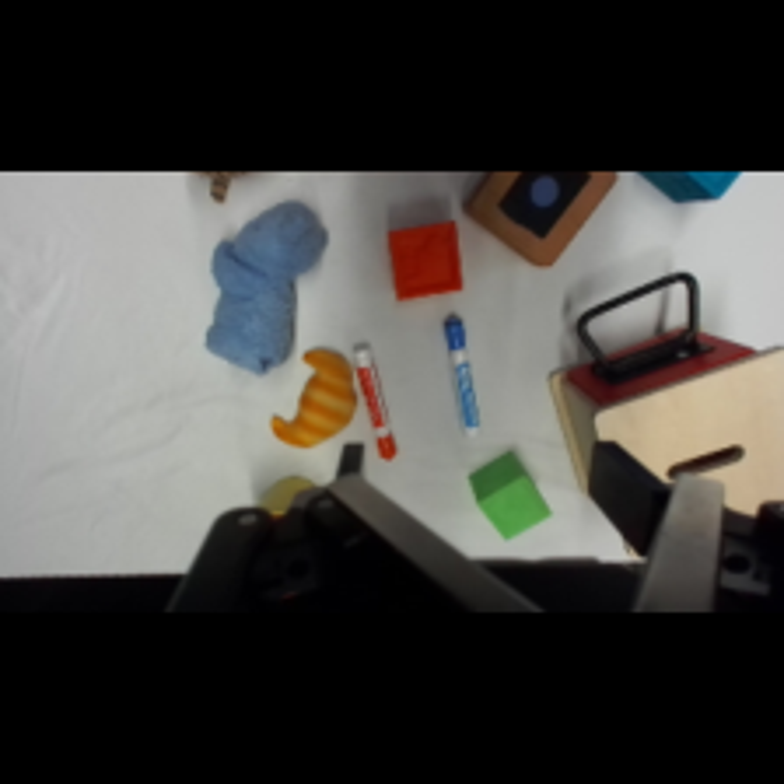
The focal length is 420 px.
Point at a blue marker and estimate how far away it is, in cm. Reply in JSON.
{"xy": [460, 372], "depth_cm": 41.9}
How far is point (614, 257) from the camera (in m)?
0.399
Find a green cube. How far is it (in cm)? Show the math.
Location: (509, 491)
Endpoints: (490, 464), (526, 528)
Size in the image = sqrt((526 - 490)^2 + (528 - 464)^2) = 73 px
Actual size: about 7.5 cm
Distance = focal length * actual size / size in the image = 420 * 7.5 / 73 = 43.2 cm
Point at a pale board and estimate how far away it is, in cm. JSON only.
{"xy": [691, 411], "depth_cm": 32.7}
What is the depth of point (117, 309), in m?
0.406
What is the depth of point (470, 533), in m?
0.496
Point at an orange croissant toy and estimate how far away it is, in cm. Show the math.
Location: (320, 397)
Endpoints: (298, 445), (343, 358)
Size in the image = sqrt((343 - 298)^2 + (445 - 358)^2) = 98 px
Actual size: about 10.2 cm
Distance = focal length * actual size / size in the image = 420 * 10.2 / 98 = 43.7 cm
